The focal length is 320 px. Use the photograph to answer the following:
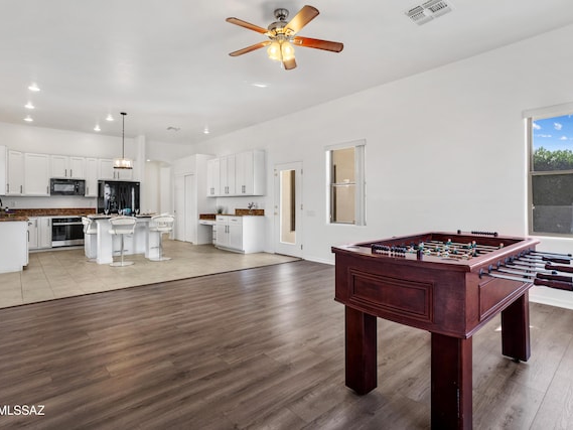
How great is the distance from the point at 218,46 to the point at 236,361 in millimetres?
3579

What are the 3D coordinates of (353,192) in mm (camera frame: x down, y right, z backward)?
(-401, 1220, -5925)

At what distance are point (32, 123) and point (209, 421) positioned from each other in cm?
881

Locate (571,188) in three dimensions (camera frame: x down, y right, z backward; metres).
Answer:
(-0.29, 3.21, -3.74)

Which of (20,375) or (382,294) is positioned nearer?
(382,294)

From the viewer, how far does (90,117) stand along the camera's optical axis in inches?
280

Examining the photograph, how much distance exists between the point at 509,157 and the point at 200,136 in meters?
7.57

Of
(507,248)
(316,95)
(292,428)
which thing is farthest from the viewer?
(316,95)

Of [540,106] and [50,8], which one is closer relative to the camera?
[50,8]

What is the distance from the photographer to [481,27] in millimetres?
3595

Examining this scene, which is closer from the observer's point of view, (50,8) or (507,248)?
(507,248)

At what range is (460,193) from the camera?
4.49 metres

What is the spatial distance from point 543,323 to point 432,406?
2.41 meters

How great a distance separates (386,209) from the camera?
535 cm

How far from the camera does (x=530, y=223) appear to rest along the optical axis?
13.1ft

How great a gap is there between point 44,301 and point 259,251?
4582 mm

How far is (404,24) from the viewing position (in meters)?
3.55

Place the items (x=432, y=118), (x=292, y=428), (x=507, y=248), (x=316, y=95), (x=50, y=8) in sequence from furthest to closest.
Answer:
(x=316, y=95)
(x=432, y=118)
(x=50, y=8)
(x=507, y=248)
(x=292, y=428)

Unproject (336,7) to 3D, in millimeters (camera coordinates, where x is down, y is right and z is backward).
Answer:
(-2044, 494, -3216)

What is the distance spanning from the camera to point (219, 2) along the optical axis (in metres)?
3.11

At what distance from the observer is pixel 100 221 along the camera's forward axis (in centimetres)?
624

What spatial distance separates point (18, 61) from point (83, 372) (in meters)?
4.42

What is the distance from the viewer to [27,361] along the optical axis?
2.37 m
